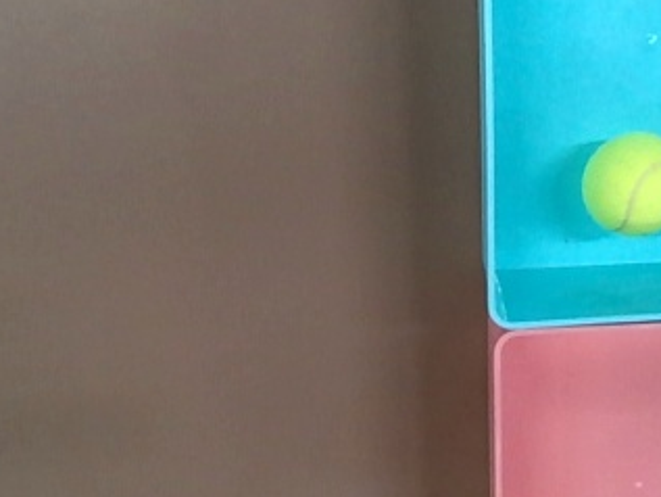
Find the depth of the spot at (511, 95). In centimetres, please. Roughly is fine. The depth is 55 cm.
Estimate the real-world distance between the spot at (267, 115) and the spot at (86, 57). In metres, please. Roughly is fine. Looks like 0.13 m.
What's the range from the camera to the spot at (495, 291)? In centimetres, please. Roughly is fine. Depth: 49 cm.
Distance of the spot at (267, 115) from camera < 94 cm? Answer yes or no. Yes.
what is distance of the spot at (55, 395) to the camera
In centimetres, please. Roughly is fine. The camera is 61 cm from the spot at (55, 395).
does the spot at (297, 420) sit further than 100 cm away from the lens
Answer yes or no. No.
